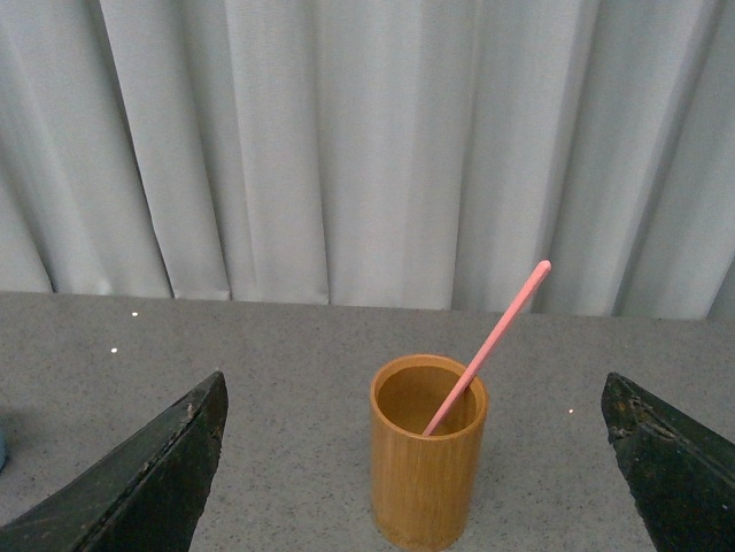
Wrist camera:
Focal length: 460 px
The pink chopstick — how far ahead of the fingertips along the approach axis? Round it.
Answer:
Roughly 0.19m.
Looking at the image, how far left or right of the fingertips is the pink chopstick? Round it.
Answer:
0.10m right or so.
